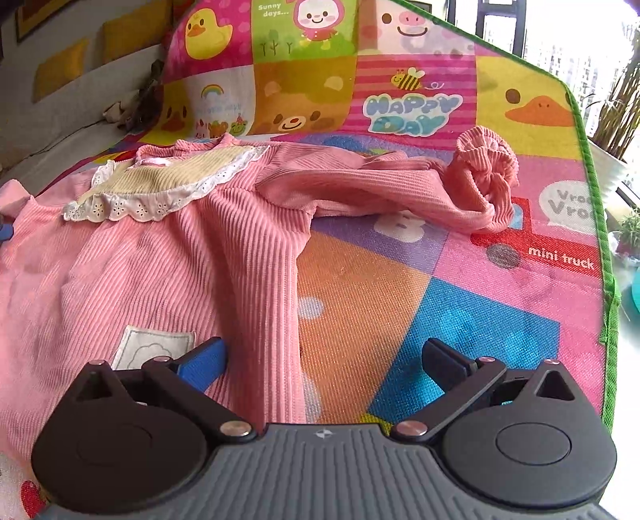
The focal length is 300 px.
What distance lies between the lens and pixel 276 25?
39.2 cm

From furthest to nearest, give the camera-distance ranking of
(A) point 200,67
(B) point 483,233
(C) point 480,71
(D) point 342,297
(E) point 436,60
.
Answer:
(A) point 200,67
(E) point 436,60
(C) point 480,71
(B) point 483,233
(D) point 342,297

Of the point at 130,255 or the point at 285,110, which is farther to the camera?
the point at 285,110

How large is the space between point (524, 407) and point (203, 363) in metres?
0.114

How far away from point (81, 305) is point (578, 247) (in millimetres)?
371

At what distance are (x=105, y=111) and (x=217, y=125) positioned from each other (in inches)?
32.05

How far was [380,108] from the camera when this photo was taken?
393 mm

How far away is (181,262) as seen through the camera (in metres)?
0.197

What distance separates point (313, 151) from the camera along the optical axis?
0.949ft

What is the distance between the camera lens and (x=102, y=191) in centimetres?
22.7

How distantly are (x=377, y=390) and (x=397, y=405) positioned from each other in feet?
0.042

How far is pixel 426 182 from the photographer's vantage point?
0.206 m

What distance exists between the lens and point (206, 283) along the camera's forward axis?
7.26 inches

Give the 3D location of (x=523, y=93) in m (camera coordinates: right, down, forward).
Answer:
(0.265, -0.235, 0.276)

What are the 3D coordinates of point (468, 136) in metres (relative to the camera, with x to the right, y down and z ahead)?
(0.126, -0.118, 0.221)

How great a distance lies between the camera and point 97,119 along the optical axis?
91.4cm

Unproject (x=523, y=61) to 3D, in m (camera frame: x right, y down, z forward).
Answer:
(0.289, -0.304, 0.277)

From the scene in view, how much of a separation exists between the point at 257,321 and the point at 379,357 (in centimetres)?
6.7

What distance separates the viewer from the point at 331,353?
0.157 meters

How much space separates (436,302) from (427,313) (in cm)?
1.0

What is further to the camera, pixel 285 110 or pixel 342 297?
pixel 285 110

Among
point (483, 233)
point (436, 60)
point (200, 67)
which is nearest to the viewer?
point (483, 233)
